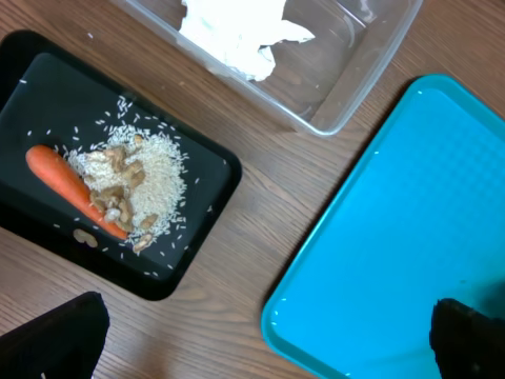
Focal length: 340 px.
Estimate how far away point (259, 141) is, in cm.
41.6
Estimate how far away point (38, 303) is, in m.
0.390
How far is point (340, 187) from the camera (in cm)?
43.7
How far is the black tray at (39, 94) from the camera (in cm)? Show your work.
Actual size ≈ 20.0 cm
Edge pixels: (39, 244), (132, 92)
Apparent size = √((132 - 39)² + (244 - 92)²) = 178 px
Distance = focal length · actual size / apparent size = 340 · 20.0 / 178 = 38.2 cm
